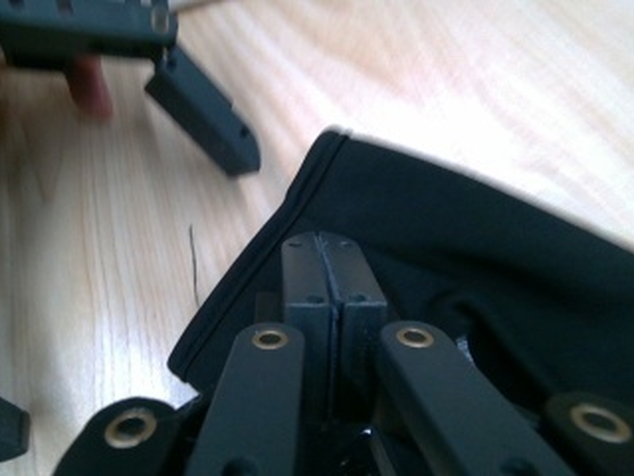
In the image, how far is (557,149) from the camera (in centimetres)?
14.5

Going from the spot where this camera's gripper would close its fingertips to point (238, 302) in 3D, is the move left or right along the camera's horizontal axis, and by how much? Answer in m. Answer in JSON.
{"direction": "left", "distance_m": 0.019}

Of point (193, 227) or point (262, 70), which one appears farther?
point (262, 70)

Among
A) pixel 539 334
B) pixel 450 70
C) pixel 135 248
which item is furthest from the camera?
pixel 450 70

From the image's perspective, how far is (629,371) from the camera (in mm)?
92

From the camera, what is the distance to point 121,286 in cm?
12.8

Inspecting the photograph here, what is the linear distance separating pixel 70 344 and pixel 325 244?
84 mm

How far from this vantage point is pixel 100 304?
12.6 centimetres

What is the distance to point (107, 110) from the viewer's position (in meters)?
0.14

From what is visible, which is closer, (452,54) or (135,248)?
(135,248)

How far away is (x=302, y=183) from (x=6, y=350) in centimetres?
10.1

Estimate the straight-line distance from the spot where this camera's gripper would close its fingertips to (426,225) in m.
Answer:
0.03

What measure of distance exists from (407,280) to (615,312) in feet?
0.14

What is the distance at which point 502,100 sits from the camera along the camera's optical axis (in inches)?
6.09

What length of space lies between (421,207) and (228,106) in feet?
0.20

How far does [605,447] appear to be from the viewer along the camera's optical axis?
53 mm

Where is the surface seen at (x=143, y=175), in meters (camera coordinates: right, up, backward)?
(-0.061, 0.022, -0.146)

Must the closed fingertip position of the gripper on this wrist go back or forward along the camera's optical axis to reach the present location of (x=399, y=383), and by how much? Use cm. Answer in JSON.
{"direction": "back", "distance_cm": 5.1}

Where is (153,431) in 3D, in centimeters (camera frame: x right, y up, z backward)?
(-2.0, -2.4, -5.2)

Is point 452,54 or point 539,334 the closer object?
point 539,334

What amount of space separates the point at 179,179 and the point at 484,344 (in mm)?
106

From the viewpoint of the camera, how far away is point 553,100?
154 millimetres

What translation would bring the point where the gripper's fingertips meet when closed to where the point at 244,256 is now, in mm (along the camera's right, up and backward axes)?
(-19, 1, -4)

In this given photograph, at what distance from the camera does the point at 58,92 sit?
0.17 m

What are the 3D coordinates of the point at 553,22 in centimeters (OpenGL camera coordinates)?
(8.9, 8.2, -17.0)

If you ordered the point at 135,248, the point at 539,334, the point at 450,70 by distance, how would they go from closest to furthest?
the point at 539,334 → the point at 135,248 → the point at 450,70

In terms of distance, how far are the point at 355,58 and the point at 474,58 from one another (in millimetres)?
43
